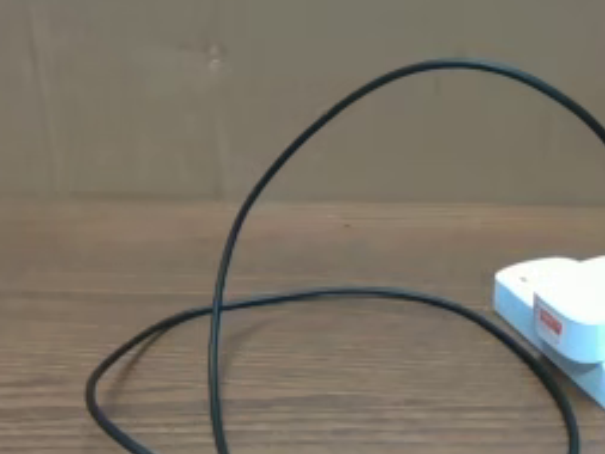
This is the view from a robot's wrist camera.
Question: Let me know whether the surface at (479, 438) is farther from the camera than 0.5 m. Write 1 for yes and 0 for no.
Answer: 0

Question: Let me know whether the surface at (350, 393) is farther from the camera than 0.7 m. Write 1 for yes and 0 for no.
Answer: 0

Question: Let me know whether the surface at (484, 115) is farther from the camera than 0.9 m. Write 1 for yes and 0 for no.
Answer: 0

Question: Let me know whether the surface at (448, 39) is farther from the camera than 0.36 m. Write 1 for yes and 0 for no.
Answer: 1

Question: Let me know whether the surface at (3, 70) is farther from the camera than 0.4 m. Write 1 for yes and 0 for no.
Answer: 1

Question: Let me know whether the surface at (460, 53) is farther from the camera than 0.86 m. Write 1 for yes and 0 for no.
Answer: 0

